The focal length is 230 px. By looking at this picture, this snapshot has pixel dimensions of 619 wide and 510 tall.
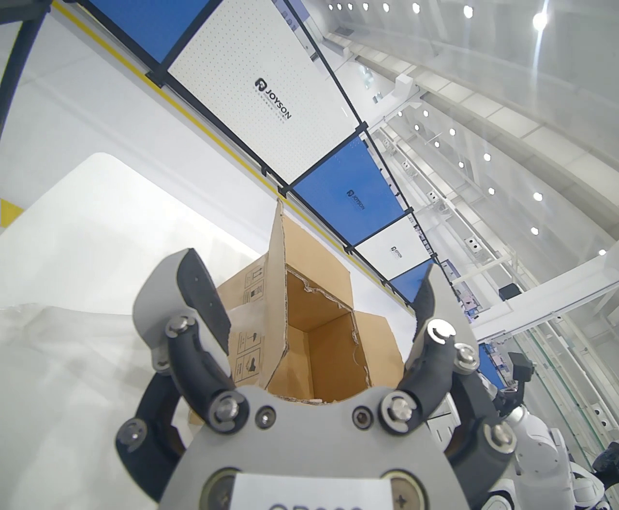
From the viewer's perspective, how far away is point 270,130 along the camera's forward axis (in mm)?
2192

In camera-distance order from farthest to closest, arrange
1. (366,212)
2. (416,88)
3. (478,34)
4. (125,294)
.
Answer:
(416,88), (478,34), (366,212), (125,294)

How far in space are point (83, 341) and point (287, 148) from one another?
2394mm

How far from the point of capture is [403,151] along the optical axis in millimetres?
7233

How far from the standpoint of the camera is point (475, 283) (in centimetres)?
557.4

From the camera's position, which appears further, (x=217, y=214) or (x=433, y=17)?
(x=433, y=17)

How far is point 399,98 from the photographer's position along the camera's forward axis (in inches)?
261.65

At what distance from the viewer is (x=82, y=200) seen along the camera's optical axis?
1.156 feet

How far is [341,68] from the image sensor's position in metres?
6.532

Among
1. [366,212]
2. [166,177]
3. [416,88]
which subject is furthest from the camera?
[416,88]

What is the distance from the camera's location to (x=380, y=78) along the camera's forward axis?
260.72 inches

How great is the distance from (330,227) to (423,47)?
6.445 metres

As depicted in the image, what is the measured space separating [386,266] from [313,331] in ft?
11.196

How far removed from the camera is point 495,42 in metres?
4.259

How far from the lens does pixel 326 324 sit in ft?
2.110

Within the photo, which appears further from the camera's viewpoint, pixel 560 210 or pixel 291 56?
pixel 560 210

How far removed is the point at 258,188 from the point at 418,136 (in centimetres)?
707.6

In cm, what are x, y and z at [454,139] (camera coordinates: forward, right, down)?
(636.1, 394.1, -328.8)

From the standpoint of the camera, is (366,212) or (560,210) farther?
(560,210)

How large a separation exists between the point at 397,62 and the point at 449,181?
389.7 cm

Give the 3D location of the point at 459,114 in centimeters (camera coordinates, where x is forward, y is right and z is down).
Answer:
(604.8, 393.4, -385.0)

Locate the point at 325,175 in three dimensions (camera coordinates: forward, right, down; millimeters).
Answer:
(2603, 125, -908)

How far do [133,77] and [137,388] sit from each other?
223.4 centimetres
